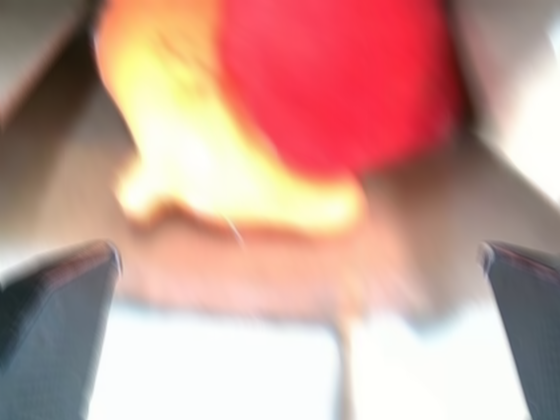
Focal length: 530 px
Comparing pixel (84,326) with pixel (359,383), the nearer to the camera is pixel (84,326).
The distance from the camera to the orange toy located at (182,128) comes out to 17 cm.
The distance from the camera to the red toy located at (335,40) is 15 cm.
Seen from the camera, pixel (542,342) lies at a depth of 8 cm.
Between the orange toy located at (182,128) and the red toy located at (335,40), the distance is 5 cm.
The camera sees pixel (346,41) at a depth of 15 cm.
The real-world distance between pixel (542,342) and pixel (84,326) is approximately 7 cm.
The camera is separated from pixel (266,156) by 17 cm.
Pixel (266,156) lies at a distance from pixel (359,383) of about 7 cm.
